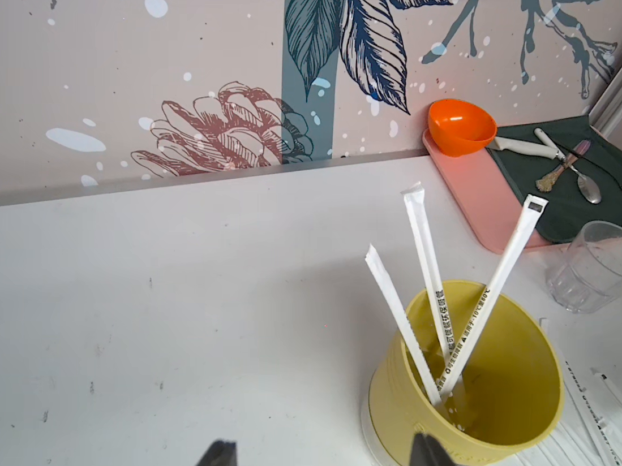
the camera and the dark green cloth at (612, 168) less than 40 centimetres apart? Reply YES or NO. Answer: NO
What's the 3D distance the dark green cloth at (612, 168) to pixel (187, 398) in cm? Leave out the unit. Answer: 77
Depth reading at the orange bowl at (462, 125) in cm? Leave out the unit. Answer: 66
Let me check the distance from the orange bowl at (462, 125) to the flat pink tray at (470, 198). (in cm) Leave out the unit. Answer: 14
